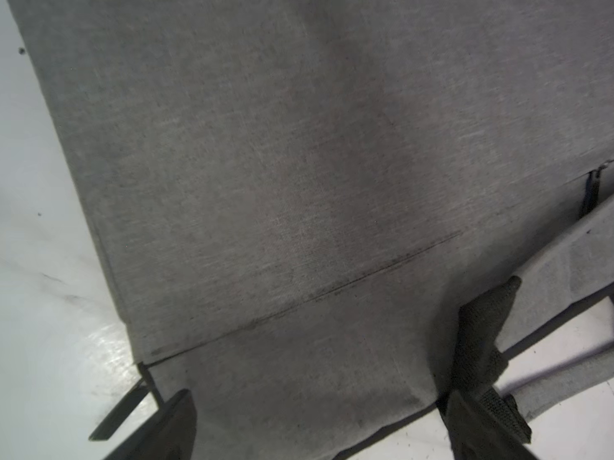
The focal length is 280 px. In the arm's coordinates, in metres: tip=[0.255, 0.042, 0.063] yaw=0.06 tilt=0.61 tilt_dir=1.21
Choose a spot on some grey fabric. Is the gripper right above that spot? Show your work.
Grey fabric: at (550, 389)
Spot straight below the gripper: (313, 382)
Offset right in the picture ≈ 0.161 m
Offset up in the picture ≈ -0.028 m
Picture right, in the arm's axes = (cos(yaw), sin(yaw)) = (cos(0.06), sin(0.06)) = (0.998, 0.060)
Picture up, in the arm's axes = (-sin(yaw), cos(yaw)) = (-0.060, 0.998)
Move = offset right · picture right + offset up · picture up = 0.161 · (0.998, 0.060) + (-0.028) · (-0.060, 0.998) = (0.162, -0.018) m
Target = tip + move = (0.255, 0.042) + (0.162, -0.018) = (0.417, 0.024) m
Length of the move = √(0.162² + (-0.018)²) = 0.163 m
Lined up (within 0.02 m)? 0.163 ≥ 0.02, so no
